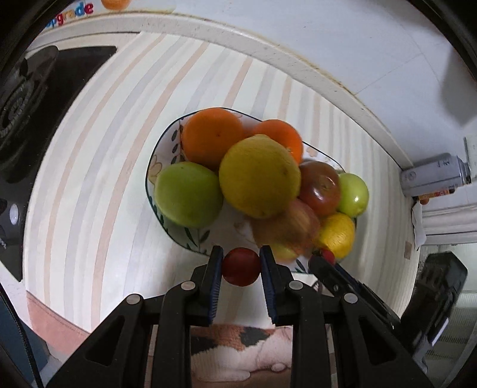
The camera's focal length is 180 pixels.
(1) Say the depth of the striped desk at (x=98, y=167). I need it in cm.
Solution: 15.9 cm
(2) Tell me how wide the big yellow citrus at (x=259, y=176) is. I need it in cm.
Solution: 5.7 cm
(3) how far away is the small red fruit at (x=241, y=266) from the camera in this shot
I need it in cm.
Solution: 10.3 cm
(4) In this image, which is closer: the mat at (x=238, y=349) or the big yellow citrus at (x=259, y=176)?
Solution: The big yellow citrus
